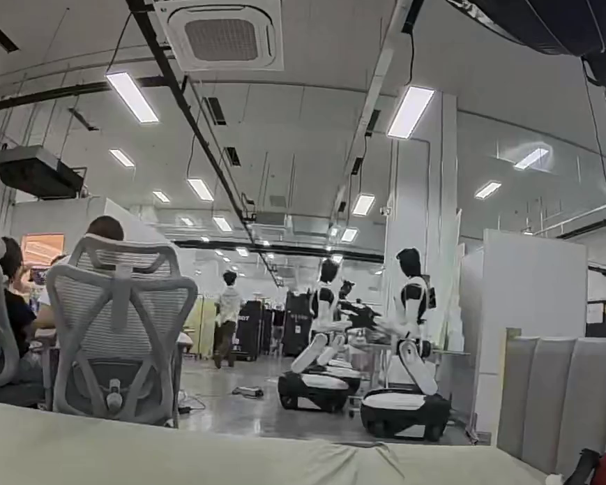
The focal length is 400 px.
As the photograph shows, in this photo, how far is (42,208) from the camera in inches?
252.58

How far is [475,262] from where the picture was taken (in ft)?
11.304

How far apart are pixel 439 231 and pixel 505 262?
2914 millimetres

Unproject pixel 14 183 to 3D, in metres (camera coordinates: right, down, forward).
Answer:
(-5.098, -1.411, 6.020)

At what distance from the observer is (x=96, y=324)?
117.7 centimetres

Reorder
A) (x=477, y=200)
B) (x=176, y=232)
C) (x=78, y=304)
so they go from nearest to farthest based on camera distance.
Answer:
(x=78, y=304) < (x=477, y=200) < (x=176, y=232)

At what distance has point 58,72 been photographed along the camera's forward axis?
5237mm

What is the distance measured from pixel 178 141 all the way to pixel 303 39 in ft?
9.945

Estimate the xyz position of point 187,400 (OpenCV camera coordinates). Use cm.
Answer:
(-114.8, 147.2, 351.8)

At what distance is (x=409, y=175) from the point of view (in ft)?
20.187

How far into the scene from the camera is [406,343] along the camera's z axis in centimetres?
297.9

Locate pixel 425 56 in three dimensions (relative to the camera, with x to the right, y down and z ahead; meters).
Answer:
(1.691, -2.828, 5.393)

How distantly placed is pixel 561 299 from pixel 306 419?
2.466m

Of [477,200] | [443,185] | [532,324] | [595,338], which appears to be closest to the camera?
[595,338]

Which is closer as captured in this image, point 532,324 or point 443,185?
point 532,324

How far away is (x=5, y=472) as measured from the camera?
532 mm

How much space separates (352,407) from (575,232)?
6.299 m

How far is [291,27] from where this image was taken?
16.509ft

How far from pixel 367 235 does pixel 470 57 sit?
3697 mm

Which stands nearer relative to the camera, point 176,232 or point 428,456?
point 428,456

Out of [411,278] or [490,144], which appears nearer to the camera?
[411,278]

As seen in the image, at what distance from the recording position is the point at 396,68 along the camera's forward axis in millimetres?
5562

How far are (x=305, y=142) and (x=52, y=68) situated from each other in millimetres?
4497
